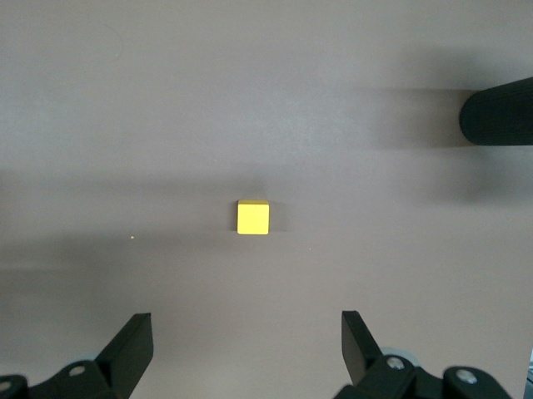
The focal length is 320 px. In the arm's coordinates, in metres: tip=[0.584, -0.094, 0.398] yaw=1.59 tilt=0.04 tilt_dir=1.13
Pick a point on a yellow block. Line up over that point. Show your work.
Yellow block: at (252, 211)
Going straight down, the gripper lands at: (250, 208)
Gap right in the image ~ 0.003 m
Gap up in the image ~ -0.005 m
Image right, in the arm's axes = (cos(yaw), sin(yaw)) = (cos(1.59), sin(1.59)) = (-0.019, 1.000)
Image up, in the arm's axes = (-sin(yaw), cos(yaw)) = (-1.000, -0.019)
Move = gap right * image right + gap up * image up = 0.003 * (-0.019, 1.000) + (-0.005) * (-1.000, -0.019) = (0.005, 0.003) m
New position = tip + move = (0.584, -0.094) + (0.005, 0.003) = (0.589, -0.091) m
Distance to move = sqrt(0.005**2 + 0.003**2) = 0.006 m
Lined up before the move (within 0.02 m)? 0.006 < 0.02, so yes
